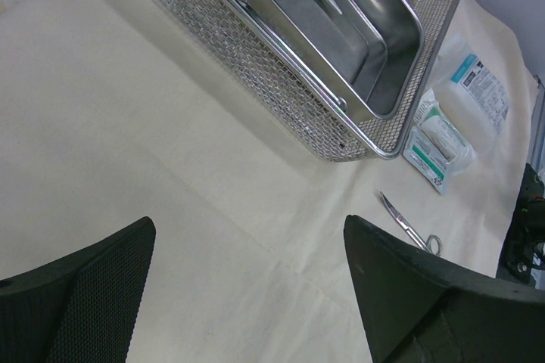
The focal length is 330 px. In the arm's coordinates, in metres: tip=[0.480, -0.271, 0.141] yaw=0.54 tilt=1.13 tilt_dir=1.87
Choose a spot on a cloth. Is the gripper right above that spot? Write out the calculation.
Cloth: at (95, 130)
Spot straight below the gripper: (180, 234)
Offset right in the image ~ -0.065 m
Offset up in the image ~ 0.070 m
Image right, in the arm's axes = (cos(yaw), sin(yaw)) = (cos(0.54), sin(0.54)) = (0.858, 0.514)
Image up, in the arm's axes = (-sin(yaw), cos(yaw)) = (-0.514, 0.858)
Move = offset right * image right + offset up * image up = -0.065 * (0.858, 0.514) + 0.070 * (-0.514, 0.858) = (-0.092, 0.027) m
Target = tip + move = (0.480, -0.271) + (-0.092, 0.027) = (0.388, -0.244) m
Length of the move = sqrt((-0.092)**2 + 0.027**2) = 0.096 m
Lined up (within 0.02 m)? 0.096 >= 0.02, so no
